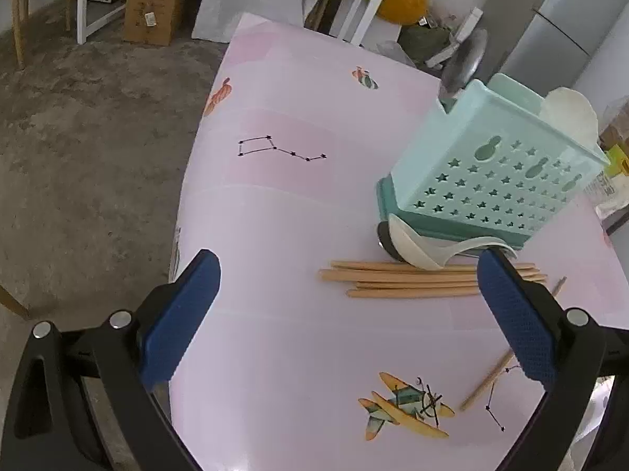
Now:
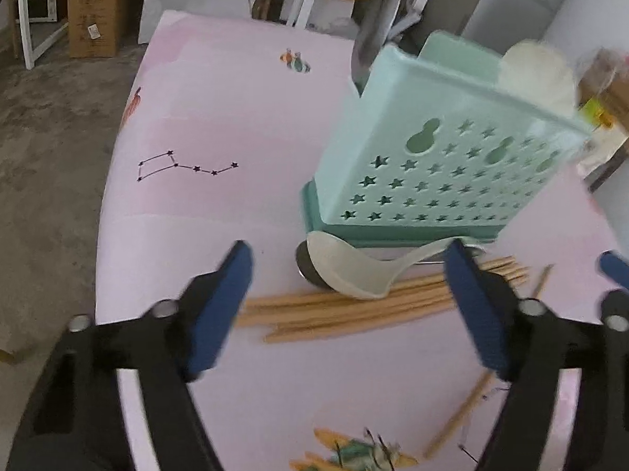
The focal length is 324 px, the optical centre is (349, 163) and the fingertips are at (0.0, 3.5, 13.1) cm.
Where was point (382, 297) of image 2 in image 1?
[436, 272]
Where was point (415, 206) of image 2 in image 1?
[469, 204]
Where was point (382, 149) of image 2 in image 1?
[458, 154]
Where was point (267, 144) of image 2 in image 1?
[347, 144]
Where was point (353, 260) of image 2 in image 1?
[418, 242]
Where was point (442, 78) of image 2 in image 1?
[508, 108]
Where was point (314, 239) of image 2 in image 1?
[393, 220]
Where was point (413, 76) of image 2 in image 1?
[490, 104]
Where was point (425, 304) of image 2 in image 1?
[463, 285]
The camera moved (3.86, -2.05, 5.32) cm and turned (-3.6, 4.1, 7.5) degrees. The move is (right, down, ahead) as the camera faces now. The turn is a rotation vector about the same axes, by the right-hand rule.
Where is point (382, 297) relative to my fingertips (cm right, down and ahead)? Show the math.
Match in image 1: (436, 272)
Lens distortion: small
With the camera's turn undone = (436, 272) rotated by (3.6, -4.1, -7.5) degrees = (422, 238)
Disparity in y = 238 - 297 = -59 px
Pixels from centre = 238 - 163 = 75 px
Depth = (focal length · move down - pixels from centre · move ahead) / disparity = (324 · (-2.05) - 75 · 5.32) / (-59) = (-664.2 - 399) / (-59) = -1063.2 / (-59) = 18.0 cm
Right of the camera ≈ 1.9 cm
Down from the camera ≈ 8.0 cm
From the fingertips = (right, down, depth) - fingertips = (1.9, 8.0, 18.0) - (0.0, 3.5, 13.1) = (1.9, 4.5, 4.9) cm
Would closing now pinch that exact spot? no
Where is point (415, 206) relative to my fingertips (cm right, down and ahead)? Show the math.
Match in image 1: (469, 204)
Lens distortion: small
With the camera's turn undone = (469, 204) rotated by (3.6, -4.1, -7.5) degrees = (446, 169)
Disparity in y = 169 - 206 = -37 px
Pixels from centre = 169 - 163 = 6 px
Depth = (focal length · move down - pixels from centre · move ahead) / disparity = (324 · (-2.05) - 6 · 5.32) / (-37) = (-664.2 - 31.92) / (-37) = -696.12 / (-37) = 18.8 cm
Right of the camera = (x - centre x) · depth / focal length = (415 - 349) · 18.8 / 324 = 3.8 cm
Down from the camera = (y - centre y) · depth / focal length = (206 - 163) · 18.8 / 324 = 2.5 cm
From the fingertips = (right, down, depth) - fingertips = (3.8, 2.5, 18.8) - (0.0, 3.5, 13.1) = (3.8, -1.0, 5.7) cm
Would closing now pinch that exact spot? no
